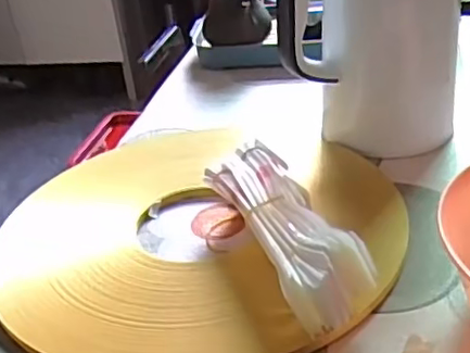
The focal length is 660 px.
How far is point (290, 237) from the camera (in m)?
0.525
